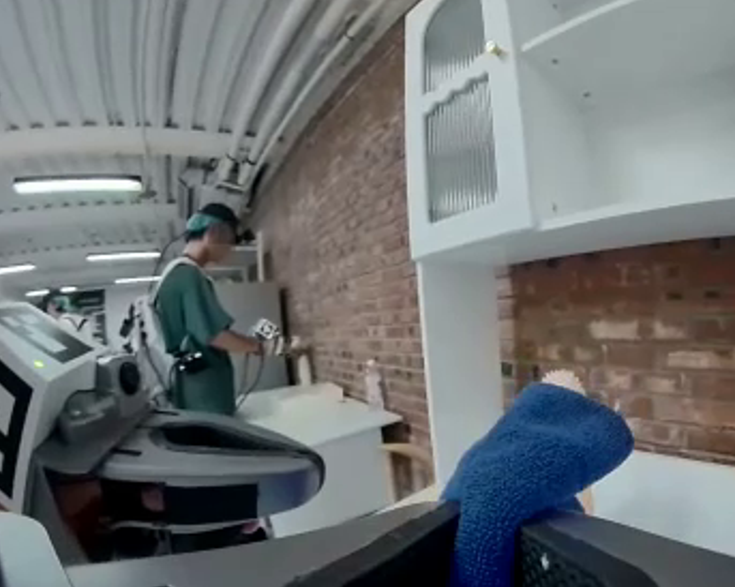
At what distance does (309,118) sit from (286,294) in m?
1.305

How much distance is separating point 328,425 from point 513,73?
1260 millimetres

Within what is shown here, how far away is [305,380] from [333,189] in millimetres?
1222

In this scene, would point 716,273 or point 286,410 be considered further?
point 286,410

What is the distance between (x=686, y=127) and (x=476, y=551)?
2.321 ft

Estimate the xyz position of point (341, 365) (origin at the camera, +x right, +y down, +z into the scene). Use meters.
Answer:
(-0.151, 0.393, 1.819)

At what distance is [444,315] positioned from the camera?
27.04 inches

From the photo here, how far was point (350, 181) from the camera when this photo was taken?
1.670 metres

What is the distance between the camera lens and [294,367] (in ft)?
8.126

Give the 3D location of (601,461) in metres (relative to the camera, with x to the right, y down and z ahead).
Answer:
(0.075, 0.056, 0.078)

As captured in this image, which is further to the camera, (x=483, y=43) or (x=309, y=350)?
(x=309, y=350)

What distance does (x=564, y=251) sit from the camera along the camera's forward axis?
56.8 cm

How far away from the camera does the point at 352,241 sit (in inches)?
64.66

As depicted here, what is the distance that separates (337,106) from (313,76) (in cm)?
21.6

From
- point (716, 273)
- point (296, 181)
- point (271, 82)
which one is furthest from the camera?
point (296, 181)

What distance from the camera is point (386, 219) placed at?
1366mm

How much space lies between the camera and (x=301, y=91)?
188.2cm

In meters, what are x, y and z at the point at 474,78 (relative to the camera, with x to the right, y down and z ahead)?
(0.163, -0.392, 0.516)

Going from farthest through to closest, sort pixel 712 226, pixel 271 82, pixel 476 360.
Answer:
pixel 271 82, pixel 476 360, pixel 712 226

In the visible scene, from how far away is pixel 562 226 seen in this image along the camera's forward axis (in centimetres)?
38.9

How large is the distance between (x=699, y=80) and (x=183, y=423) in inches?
32.59

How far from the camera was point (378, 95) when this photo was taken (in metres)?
1.455
